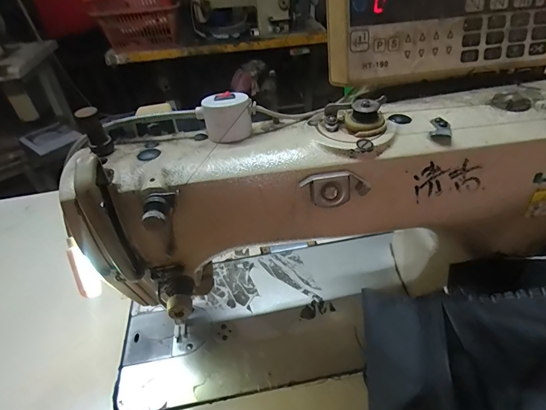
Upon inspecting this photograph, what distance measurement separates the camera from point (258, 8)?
1428mm

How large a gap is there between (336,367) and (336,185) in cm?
21.7

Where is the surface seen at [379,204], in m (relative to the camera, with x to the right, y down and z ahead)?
(0.078, 0.000, 0.254)

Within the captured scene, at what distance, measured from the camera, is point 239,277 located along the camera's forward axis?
1.469ft

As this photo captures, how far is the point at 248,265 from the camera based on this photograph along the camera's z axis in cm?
46.2

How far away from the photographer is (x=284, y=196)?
9.57 inches

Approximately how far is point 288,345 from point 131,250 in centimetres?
20.8

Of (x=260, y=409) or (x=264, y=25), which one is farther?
(x=264, y=25)

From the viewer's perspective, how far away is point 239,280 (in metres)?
0.445

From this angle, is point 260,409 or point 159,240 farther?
point 260,409

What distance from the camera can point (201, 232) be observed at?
0.791 ft

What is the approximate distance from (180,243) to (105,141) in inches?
3.46

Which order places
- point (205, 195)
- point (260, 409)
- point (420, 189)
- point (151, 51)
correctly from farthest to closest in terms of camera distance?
point (151, 51) → point (260, 409) → point (420, 189) → point (205, 195)

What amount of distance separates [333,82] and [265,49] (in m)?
1.257

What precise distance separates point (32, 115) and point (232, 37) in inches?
41.52

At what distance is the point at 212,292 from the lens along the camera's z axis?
16.82 inches

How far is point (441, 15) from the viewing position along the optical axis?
28.6cm

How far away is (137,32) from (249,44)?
17.13 inches

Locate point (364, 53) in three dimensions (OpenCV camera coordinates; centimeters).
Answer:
(7.6, -12.6, 28.5)

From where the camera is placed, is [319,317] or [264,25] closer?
[319,317]

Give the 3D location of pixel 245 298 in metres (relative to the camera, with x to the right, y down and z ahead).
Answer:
(-0.034, 0.115, 0.424)

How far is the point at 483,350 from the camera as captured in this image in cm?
20.3

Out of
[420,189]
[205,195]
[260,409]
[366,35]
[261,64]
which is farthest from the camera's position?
[261,64]
